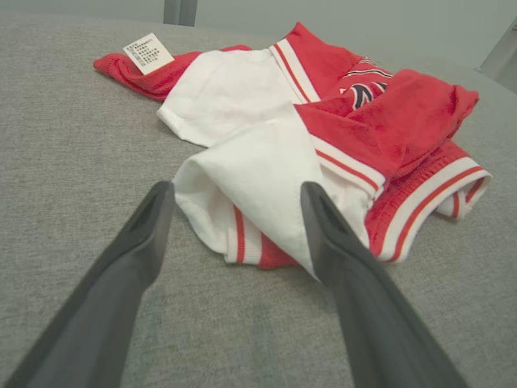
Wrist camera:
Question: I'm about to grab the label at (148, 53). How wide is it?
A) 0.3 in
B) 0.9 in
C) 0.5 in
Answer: B)

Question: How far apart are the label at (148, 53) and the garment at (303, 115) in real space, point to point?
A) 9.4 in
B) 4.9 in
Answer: B)

